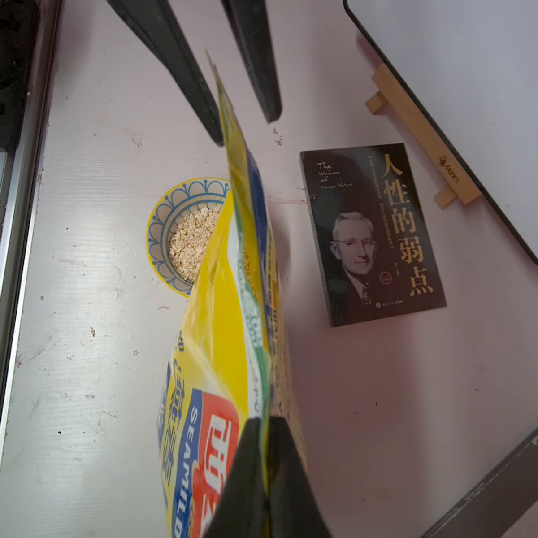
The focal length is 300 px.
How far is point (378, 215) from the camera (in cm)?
38.1
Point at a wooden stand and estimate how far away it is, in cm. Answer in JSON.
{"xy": [391, 94], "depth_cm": 37.8}
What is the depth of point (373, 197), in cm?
38.5
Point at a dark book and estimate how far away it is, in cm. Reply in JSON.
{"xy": [379, 270], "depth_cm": 36.6}
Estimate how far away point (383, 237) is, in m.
0.38
